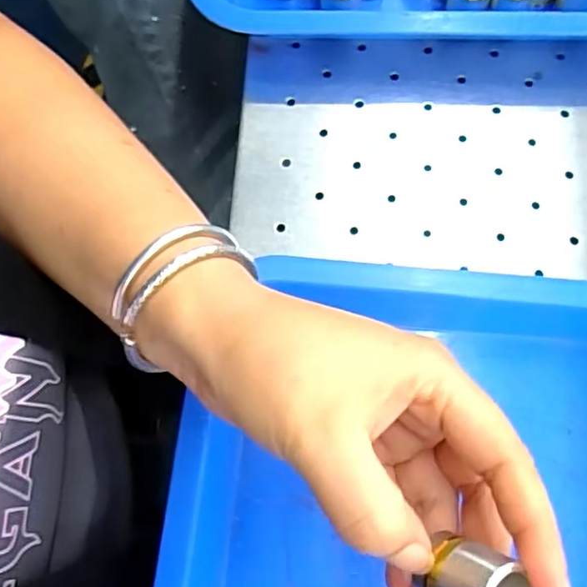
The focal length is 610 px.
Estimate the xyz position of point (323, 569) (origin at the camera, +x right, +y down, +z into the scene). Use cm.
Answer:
(1.3, 12.0, 26.8)

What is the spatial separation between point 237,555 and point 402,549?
0.12 meters

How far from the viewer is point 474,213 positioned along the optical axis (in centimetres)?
32.8

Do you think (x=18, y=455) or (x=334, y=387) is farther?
(x=18, y=455)

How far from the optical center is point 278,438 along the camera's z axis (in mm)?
182

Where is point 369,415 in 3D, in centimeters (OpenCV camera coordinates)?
(2.3, 3.7, 18.5)

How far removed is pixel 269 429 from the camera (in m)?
0.18

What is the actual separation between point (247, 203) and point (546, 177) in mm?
167

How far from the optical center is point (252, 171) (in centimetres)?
34.4

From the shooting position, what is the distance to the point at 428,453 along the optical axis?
0.700ft

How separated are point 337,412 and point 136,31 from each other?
535 mm

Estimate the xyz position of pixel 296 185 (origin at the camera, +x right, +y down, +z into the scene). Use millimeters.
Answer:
(2, -60, 339)

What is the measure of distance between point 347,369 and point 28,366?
0.12 metres

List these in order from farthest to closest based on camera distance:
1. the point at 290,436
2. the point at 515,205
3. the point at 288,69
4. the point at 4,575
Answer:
the point at 288,69, the point at 515,205, the point at 4,575, the point at 290,436

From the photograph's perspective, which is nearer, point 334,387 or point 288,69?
point 334,387

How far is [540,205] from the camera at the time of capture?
0.33 m

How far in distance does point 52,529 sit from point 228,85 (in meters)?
0.52

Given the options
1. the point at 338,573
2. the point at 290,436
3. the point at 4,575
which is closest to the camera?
the point at 290,436

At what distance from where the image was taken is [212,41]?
0.62 m

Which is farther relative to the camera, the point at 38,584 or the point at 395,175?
the point at 395,175

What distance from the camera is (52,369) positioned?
0.25 meters

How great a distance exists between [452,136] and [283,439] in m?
0.23

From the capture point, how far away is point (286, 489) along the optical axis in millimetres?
275
